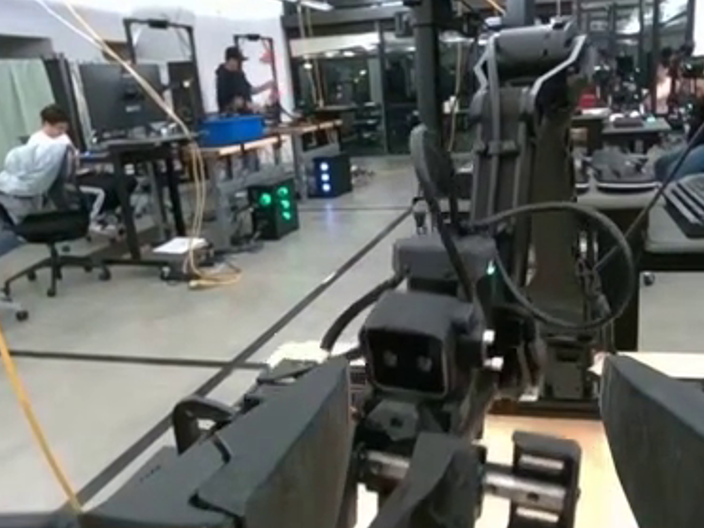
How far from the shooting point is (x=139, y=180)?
15.570 ft

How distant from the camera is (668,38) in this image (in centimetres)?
469.6

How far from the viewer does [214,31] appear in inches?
223.57

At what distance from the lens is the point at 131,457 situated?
2249 mm

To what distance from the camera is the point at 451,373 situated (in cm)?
31.2

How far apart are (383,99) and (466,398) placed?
5628 millimetres

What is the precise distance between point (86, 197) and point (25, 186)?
1.397 feet

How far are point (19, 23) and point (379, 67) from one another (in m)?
3.151

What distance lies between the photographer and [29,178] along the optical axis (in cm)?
426.2

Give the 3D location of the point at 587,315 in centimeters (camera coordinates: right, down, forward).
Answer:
(23.8, 5.2, 59.6)

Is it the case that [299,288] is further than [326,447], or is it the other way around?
[299,288]

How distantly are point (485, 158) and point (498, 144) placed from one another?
14 millimetres

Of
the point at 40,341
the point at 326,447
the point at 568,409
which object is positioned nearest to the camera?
the point at 326,447

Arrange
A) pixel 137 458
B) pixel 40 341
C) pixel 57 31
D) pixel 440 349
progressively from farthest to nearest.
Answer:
1. pixel 57 31
2. pixel 40 341
3. pixel 137 458
4. pixel 440 349

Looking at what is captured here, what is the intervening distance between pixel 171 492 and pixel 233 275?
4283 millimetres

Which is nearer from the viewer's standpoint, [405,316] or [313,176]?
[405,316]

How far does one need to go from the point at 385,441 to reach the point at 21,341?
3.632 m

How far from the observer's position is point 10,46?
564.1 cm

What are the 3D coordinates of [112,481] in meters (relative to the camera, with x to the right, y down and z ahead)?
(-0.793, 0.730, 2.122)

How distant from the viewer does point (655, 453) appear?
0.082 meters

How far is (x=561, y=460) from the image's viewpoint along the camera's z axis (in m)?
0.290

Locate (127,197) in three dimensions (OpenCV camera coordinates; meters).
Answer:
(-1.536, -0.458, 4.422)

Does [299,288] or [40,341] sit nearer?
[40,341]
